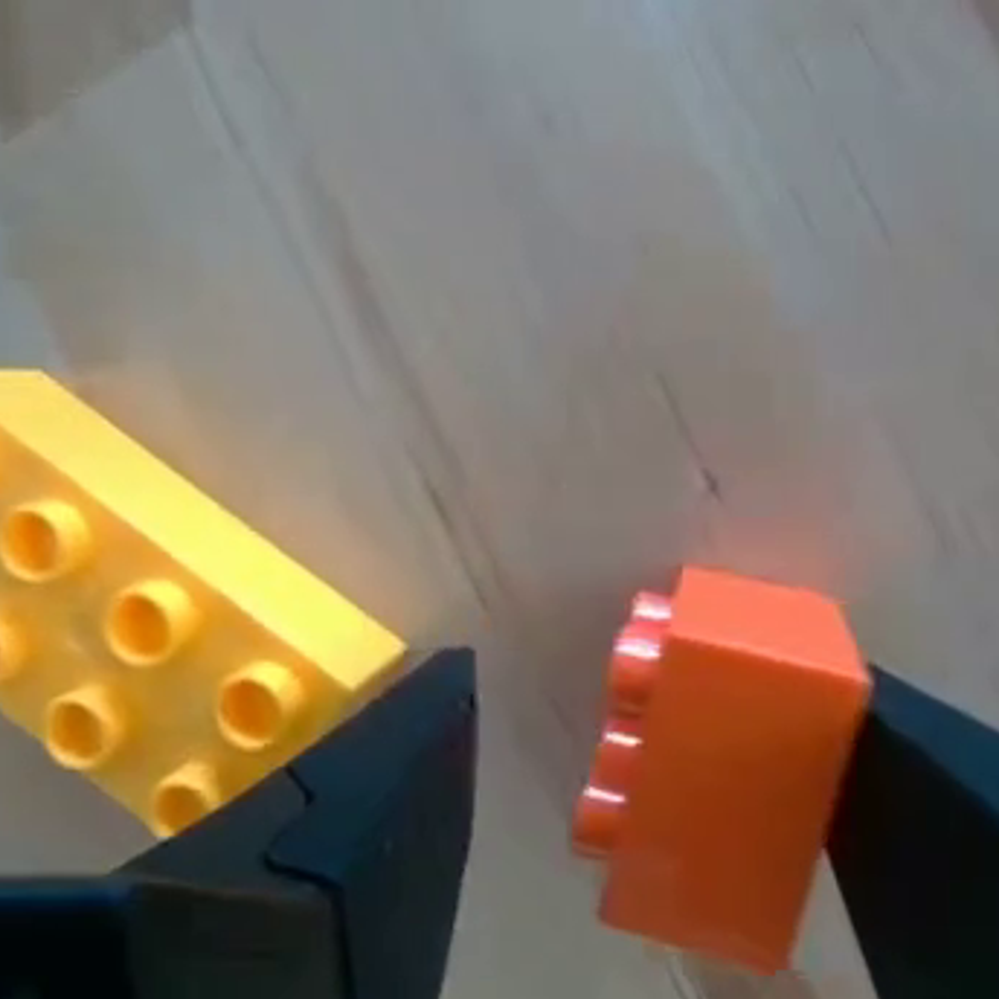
Am I to the right of the yellow block seen at x=111, y=640, meaning I should slide left?
Answer: Yes.
Tell me the distance from the camera to the orange block seen at x=733, y=759. Answer in inches.
Answer: 3.7 inches.
How far from the camera would you say the yellow block seen at x=111, y=640 is (inches)?
Answer: 4.2 inches.
Using the camera on my hand, how far up or down is the yellow block seen at x=111, y=640 from where I point (inches)?
Answer: Up by 0.2 inches.
